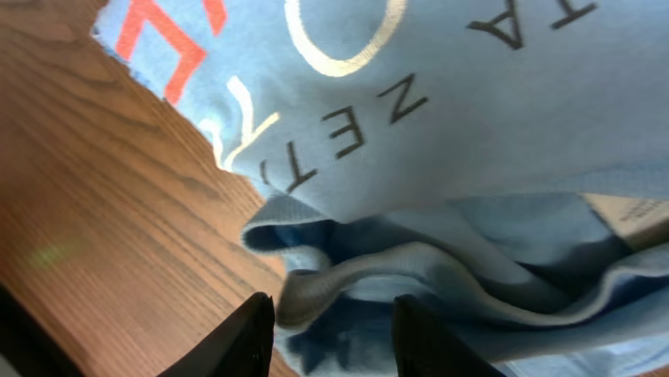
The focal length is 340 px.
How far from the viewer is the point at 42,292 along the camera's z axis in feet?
0.805

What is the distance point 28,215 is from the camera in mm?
228

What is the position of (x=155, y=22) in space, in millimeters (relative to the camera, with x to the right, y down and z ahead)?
(-65, -60, 123)

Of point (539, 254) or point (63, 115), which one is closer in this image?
point (539, 254)

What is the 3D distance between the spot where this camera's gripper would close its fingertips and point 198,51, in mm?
100

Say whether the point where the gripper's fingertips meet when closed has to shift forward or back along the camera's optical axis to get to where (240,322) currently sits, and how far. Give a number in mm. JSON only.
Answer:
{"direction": "back", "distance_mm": 22}

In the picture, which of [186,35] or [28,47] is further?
[28,47]

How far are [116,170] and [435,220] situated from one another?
0.183 metres

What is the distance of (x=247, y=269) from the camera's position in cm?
18.5

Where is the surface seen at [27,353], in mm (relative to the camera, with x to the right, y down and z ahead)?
(-226, 123, 250)

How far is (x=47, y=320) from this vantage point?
253 millimetres

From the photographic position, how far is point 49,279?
23.9cm

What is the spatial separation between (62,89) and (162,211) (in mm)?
90

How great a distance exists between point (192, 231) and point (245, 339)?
135 mm

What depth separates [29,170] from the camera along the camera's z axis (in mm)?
217

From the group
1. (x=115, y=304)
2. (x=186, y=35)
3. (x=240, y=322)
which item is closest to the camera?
(x=240, y=322)

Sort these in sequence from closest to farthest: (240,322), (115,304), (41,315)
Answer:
1. (240,322)
2. (115,304)
3. (41,315)

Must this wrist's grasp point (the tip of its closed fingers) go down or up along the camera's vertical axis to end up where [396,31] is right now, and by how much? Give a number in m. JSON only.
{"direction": "up", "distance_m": 0.076}

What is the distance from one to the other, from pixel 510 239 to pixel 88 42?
218mm

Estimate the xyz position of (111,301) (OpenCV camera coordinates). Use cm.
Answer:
(-14.8, 7.6, 22.5)

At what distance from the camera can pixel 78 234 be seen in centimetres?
21.8

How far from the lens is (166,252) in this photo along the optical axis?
0.200 metres

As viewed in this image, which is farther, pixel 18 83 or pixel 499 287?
pixel 18 83

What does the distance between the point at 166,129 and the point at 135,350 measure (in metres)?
0.160

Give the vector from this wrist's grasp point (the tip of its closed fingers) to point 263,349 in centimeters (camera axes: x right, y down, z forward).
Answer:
(-1.7, 0.7, -0.7)

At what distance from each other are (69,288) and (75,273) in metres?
0.016

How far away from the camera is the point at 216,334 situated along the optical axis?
6.8 cm
